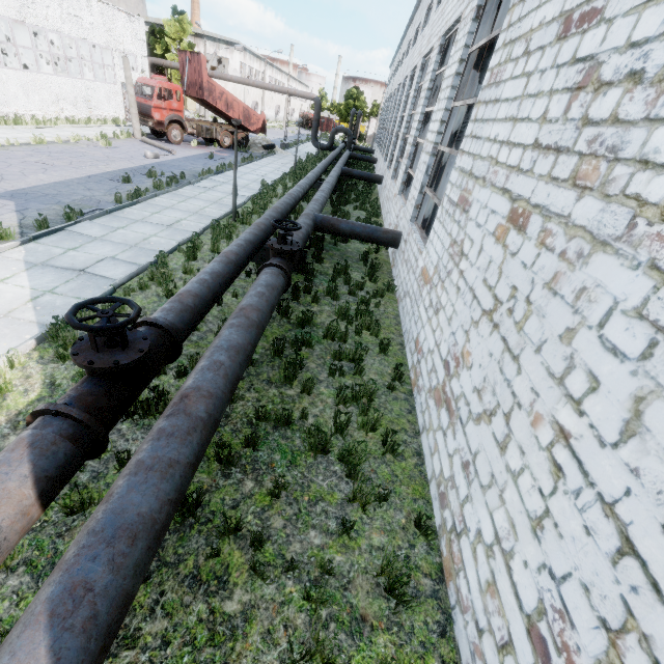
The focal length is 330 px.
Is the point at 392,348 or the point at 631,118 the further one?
the point at 392,348

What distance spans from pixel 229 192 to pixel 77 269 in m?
10.1

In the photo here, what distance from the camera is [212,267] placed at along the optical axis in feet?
20.5

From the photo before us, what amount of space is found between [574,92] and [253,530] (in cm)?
554

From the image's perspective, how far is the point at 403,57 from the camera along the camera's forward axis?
28.8 meters

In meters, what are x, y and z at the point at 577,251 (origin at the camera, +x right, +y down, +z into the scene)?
(2.02, -0.66, 2.73)

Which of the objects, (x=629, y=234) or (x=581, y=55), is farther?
(x=581, y=55)

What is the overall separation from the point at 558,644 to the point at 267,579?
2.46m

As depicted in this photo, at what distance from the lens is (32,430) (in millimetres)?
2947

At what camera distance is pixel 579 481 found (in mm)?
2262

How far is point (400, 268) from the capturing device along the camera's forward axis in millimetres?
9992

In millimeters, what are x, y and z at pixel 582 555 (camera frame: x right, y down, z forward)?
(1605, 1432, 2127)

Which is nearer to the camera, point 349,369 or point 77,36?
point 349,369

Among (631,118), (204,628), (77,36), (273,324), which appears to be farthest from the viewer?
(77,36)

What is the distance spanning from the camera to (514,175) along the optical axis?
4.09 m

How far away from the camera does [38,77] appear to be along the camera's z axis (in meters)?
21.7

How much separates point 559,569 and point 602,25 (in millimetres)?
4553

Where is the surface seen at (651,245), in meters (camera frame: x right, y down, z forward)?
(2.01, -0.55, 2.10)

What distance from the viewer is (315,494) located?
14.1 ft

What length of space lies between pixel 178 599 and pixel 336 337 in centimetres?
487

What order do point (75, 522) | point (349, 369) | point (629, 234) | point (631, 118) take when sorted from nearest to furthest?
point (629, 234)
point (631, 118)
point (75, 522)
point (349, 369)

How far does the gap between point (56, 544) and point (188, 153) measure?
25.5 m

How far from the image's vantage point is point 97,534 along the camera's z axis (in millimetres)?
2383
